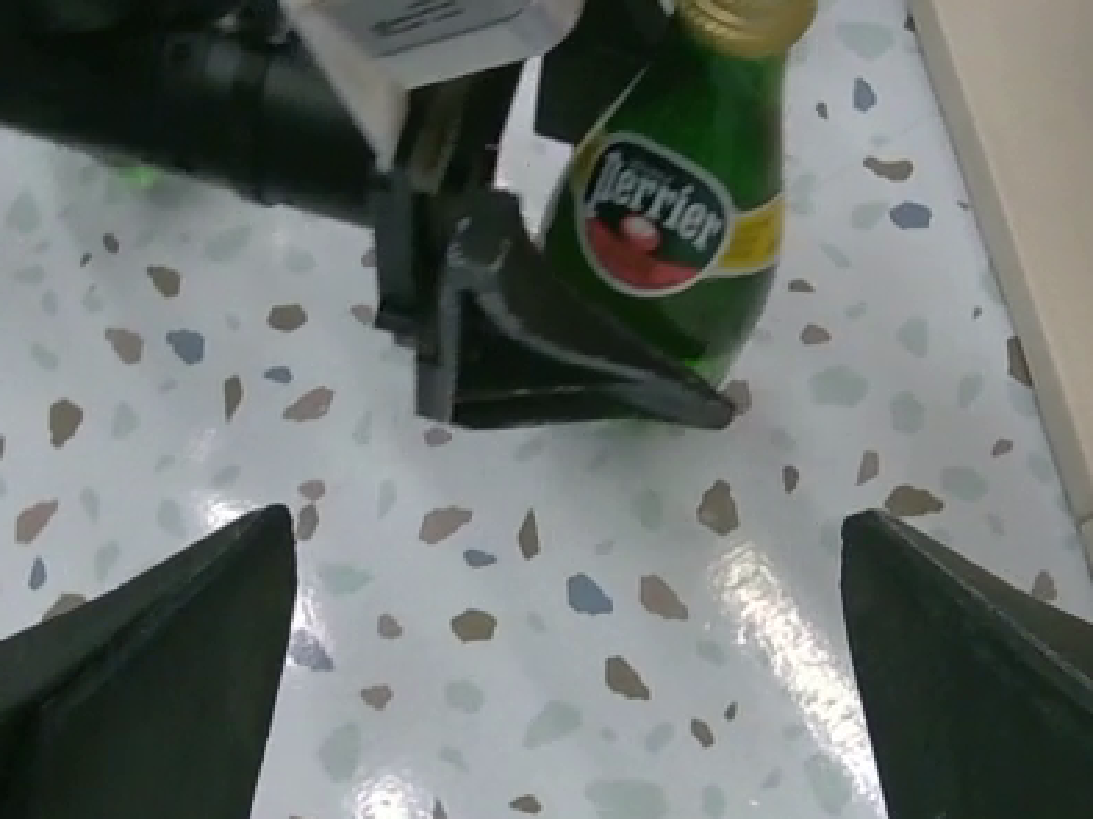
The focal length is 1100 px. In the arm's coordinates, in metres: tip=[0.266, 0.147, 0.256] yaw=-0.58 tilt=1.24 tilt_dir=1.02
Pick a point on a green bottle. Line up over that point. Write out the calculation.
Green bottle: at (667, 220)
Going straight down, the gripper lands at: (635, 704)
Offset right in the picture ≈ 0.016 m
Offset up in the picture ≈ 0.094 m
Picture right, in the arm's axes = (cos(yaw), sin(yaw)) = (cos(-0.58), sin(-0.58)) = (0.836, -0.548)
Picture up, in the arm's axes = (-sin(yaw), cos(yaw)) = (0.548, 0.836)
Move = offset right * picture right + offset up * picture up = 0.016 * (0.836, -0.548) + 0.094 * (0.548, 0.836) = (0.065, 0.070) m
Target = tip + move = (0.266, 0.147) + (0.065, 0.070) = (0.331, 0.217) m
Length of the move = sqrt(0.065^2 + 0.070^2) = 0.096 m
Already lined up (within 0.02 m)? 0.096 >= 0.02, so no
